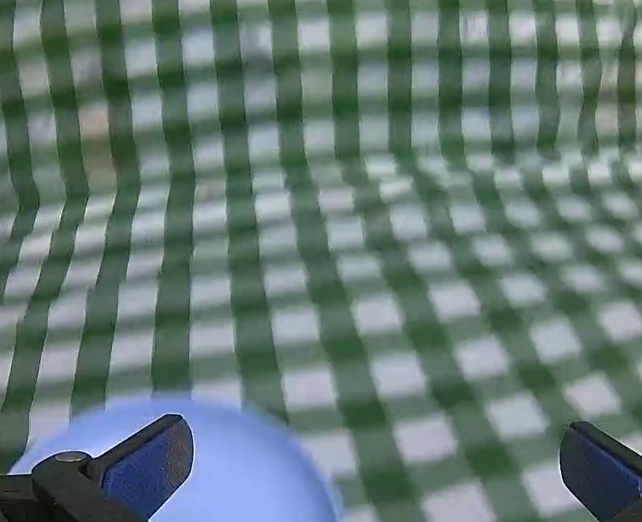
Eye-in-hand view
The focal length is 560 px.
what's the real distance the spot at pixel [481, 366] to the spot at pixel [95, 219]
1. 896 millimetres
2. 4179 millimetres
3. 1935 millimetres
4. 415 millimetres
4
depth from camera for the spot at pixel [561, 187]
1. 1499 millimetres
2. 580 millimetres
3. 361 millimetres
4. 933 millimetres
2
Looking at this photo, is the spot at pixel [72, 85] or the spot at pixel [481, 366] farther from where the picture was taken?
1. the spot at pixel [481, 366]
2. the spot at pixel [72, 85]
2
Distance of the spot at pixel [95, 219] from the lens?
1. 563 millimetres
2. 267 millimetres
1
What is the distance between the camera and the spot at pixel [255, 17]?
1. 368 millimetres
2. 577 millimetres
2
